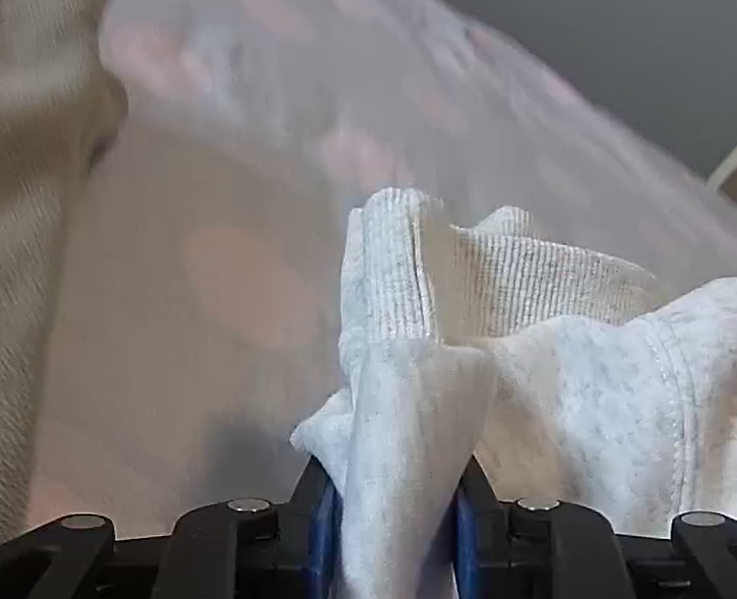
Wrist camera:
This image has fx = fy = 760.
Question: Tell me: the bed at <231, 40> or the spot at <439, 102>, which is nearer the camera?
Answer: The bed at <231, 40>.

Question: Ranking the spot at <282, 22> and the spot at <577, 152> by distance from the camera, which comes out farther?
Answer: The spot at <577, 152>.

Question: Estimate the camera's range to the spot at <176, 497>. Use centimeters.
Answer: Approx. 25.4 centimeters.

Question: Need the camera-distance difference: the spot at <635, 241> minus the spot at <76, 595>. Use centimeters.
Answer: Approx. 65.3 centimeters.

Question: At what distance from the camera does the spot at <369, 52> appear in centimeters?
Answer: Approx. 67.9 centimeters.

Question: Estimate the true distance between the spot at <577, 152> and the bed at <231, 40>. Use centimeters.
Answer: Approx. 46.0 centimeters.

